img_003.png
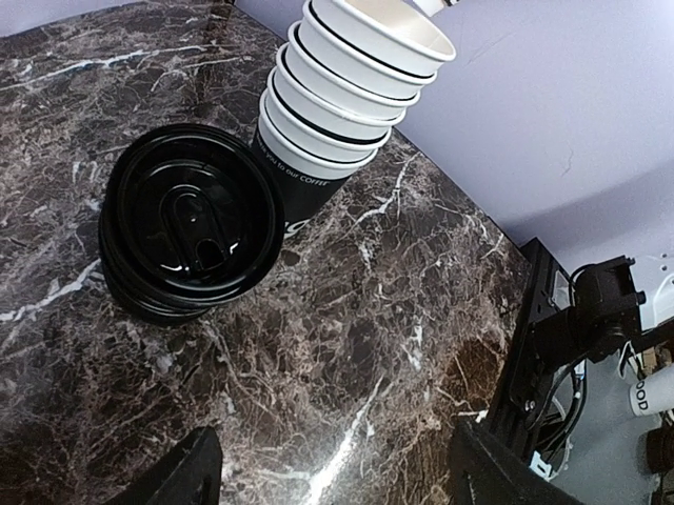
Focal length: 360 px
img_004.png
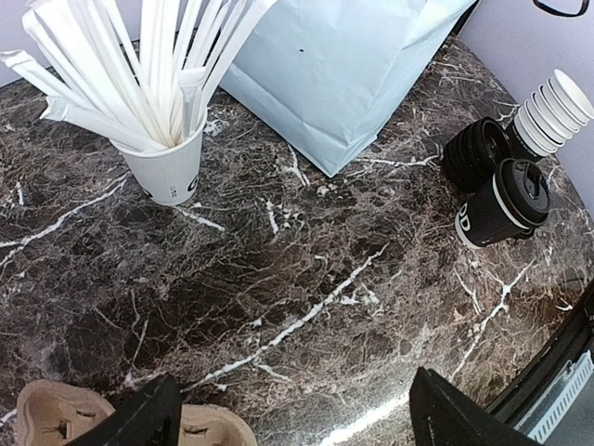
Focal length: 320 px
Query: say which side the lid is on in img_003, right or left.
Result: left
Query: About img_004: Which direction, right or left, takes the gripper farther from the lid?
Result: left
